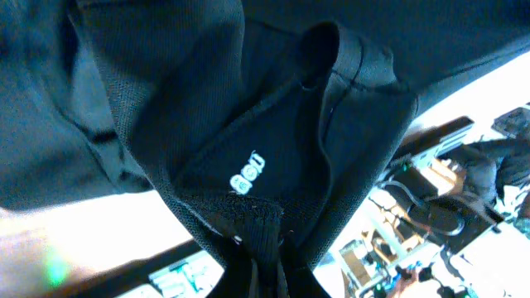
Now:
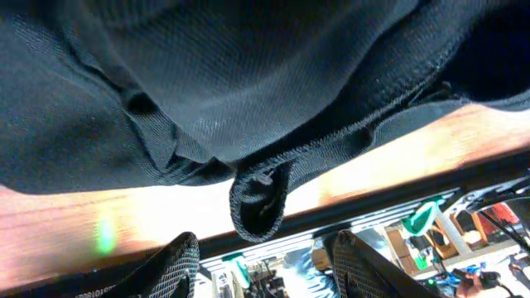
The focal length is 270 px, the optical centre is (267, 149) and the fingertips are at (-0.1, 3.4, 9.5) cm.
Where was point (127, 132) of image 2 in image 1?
[88, 158]
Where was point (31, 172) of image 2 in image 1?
[18, 193]
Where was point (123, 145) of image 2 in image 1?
[86, 167]
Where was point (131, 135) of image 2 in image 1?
[91, 160]
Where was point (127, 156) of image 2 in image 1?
[89, 174]
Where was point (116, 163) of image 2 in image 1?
[81, 180]
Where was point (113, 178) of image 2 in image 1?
[80, 191]
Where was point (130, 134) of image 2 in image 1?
[91, 159]
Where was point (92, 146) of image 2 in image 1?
[64, 170]
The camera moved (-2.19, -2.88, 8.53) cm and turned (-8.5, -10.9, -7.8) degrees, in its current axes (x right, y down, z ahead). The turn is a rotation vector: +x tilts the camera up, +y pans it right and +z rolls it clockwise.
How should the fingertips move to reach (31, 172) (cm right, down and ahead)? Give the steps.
In image 1: (18, 193)
Lens distortion: small
Corrected for the turn = (18, 193) rotated by (8.5, 10.9, 7.8) degrees = (100, 123)
Shift in x = 100 - 31 = 69 px
Pixels from centre = 100 - 267 = -167 px
Depth = (focal length * move right - pixels from centre * move ahead) / shift = (270 * (-2.19) - (-167) * 8.53) / 69 = (-591.3 - (-1424.51)) / 69 = 833.21 / 69 = 12.1 cm
Right of the camera = (x - centre x) * depth / focal length = (31 - 267) * 12.1 / 270 = -10.6 cm
Down from the camera = (y - centre y) * depth / focal length = (172 - 149) * 12.1 / 270 = 1.0 cm
From the fingertips = (right, down, depth) - fingertips = (-10.6, 1.0, 12.1) - (-0.1, 3.4, 9.5) = (-10.5, -2.4, 2.6) cm
Would the fingertips close on that exact spot? no
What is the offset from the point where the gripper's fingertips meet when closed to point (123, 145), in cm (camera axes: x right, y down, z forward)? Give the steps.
In image 1: (86, 167)
Lens distortion: small
Corrected for the turn = (86, 167) rotated by (8.5, 10.9, 7.8) degrees = (154, 108)
Shift in y = 108 - 145 = -37 px
Pixels from centre = 108 - 149 = -41 px
Depth = (focal length * move down - pixels from centre * move ahead) / shift = (270 * (-2.88) - (-41) * 8.53) / (-37) = (-777.6 - (-349.73)) / (-37) = -427.87 / (-37) = 11.6 cm
Right of the camera = (x - centre x) * depth / focal length = (123 - 267) * 11.6 / 270 = -6.2 cm
Down from the camera = (y - centre y) * depth / focal length = (145 - 149) * 11.6 / 270 = -0.2 cm
From the fingertips = (right, down, depth) - fingertips = (-6.2, -0.2, 11.6) - (-0.1, 3.4, 9.5) = (-6.1, -3.6, 2.1) cm
Would the fingertips close on that exact spot? no
